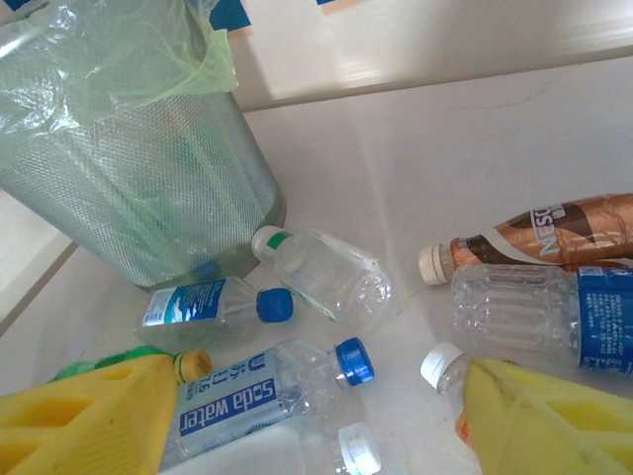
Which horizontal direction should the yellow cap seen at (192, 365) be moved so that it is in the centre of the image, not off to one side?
Right.
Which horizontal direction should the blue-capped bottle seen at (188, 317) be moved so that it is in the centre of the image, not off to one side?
Right.
